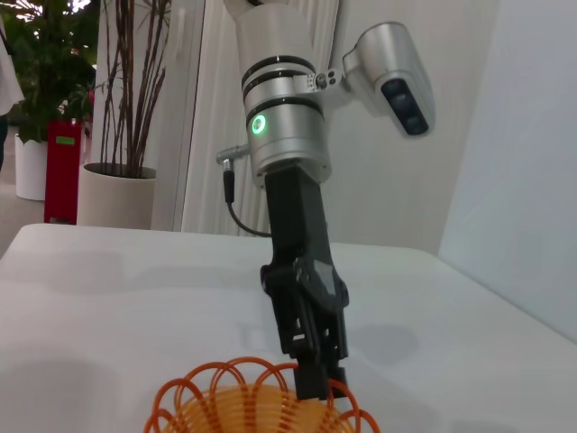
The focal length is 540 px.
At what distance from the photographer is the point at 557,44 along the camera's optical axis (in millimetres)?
697

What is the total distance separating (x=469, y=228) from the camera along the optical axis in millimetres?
831

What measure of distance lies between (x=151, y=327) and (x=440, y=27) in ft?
2.927

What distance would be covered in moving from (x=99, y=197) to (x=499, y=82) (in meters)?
1.713

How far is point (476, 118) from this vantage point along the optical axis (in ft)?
2.797

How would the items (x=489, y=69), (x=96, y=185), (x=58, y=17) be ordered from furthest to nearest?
(x=58, y=17)
(x=96, y=185)
(x=489, y=69)

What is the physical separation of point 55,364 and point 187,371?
0.318ft

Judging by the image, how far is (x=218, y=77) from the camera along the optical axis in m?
1.784

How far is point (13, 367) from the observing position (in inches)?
15.71

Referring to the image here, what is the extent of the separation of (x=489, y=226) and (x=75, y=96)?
8.214ft

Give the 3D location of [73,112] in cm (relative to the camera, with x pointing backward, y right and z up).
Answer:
(-278.6, -111.7, 53.3)

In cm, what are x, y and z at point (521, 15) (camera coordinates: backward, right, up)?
(-77.7, 32.0, 28.5)

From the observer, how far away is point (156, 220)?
215.6 cm

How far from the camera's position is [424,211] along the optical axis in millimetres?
1086

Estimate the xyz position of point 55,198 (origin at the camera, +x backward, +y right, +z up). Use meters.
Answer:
(-2.864, -1.243, 0.103)

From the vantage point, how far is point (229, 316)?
0.540 meters

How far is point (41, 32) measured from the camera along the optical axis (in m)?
2.695

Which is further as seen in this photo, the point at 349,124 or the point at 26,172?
the point at 26,172

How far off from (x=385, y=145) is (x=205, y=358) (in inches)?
37.16

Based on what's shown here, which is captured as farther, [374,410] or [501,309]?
[501,309]

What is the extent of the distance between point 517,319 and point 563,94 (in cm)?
28.1

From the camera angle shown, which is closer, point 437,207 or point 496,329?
point 496,329

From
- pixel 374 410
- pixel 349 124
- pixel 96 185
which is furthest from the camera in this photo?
pixel 96 185
